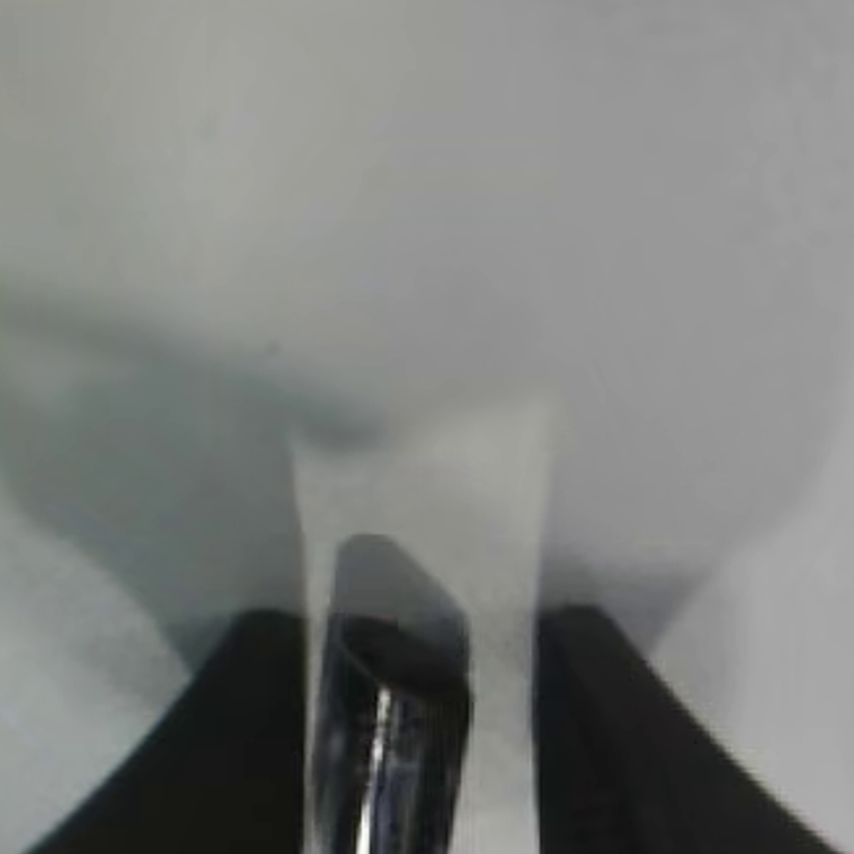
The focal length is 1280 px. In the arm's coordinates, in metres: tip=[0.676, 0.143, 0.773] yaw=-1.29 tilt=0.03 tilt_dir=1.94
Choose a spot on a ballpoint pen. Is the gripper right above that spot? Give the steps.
Ballpoint pen: pixel (370, 831)
Where the gripper would land: (424, 704)
Gap right in the image ≈ -0.004 m
Gap up in the image ≈ -0.003 m
Image right, in the arm's axes = (cos(yaw), sin(yaw)) = (cos(-1.29), sin(-1.29)) = (0.277, -0.961)
Image up, in the arm's axes = (-sin(yaw), cos(yaw)) = (0.961, 0.277)
Move = gap right · image right + gap up · image up = -0.004 · (0.277, -0.961) + (-0.003) · (0.961, 0.277) = (-0.004, 0.003) m
Target = tip + move = (0.676, 0.143) + (-0.004, 0.003) = (0.672, 0.146) m
Length of the move = √((-0.004)² + 0.003²) = 0.005 m
Lined up (within 0.02 m)? 0.005 < 0.02, so yes
